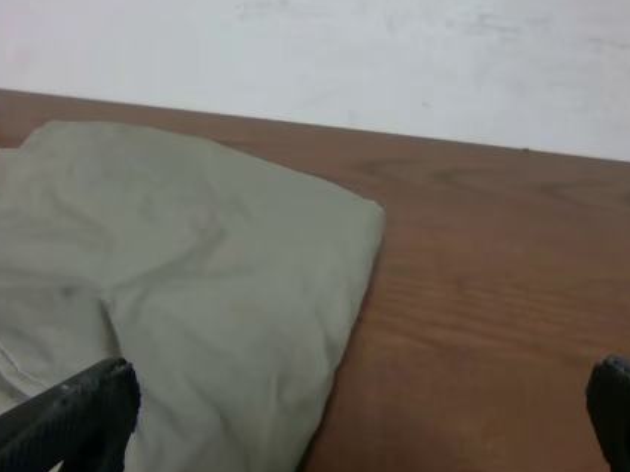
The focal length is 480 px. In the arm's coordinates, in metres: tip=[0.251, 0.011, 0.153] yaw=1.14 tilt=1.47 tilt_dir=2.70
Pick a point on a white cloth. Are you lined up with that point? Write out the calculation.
White cloth: pixel (146, 248)
Going straight down, the gripper lands: below the image
Offset right in the image ≈ -0.124 m
Offset up in the image ≈ 0.174 m
Image right, in the arm's axes = (cos(yaw), sin(yaw)) = (cos(1.14), sin(1.14)) = (0.418, 0.909)
Image up, in the arm's axes = (-sin(yaw), cos(yaw)) = (-0.909, 0.418)
Move = offset right × image right + offset up × image up = -0.124 × (0.418, 0.909) + 0.174 × (-0.909, 0.418) = (-0.210, -0.040) m
New position = tip + move = (0.251, 0.011) + (-0.210, -0.040) = (0.041, -0.029) m
Distance to move = √((-0.210)² + (-0.040)²) = 0.214 m
Lined up (within 0.02 m)? 0.214 ≥ 0.02, so no
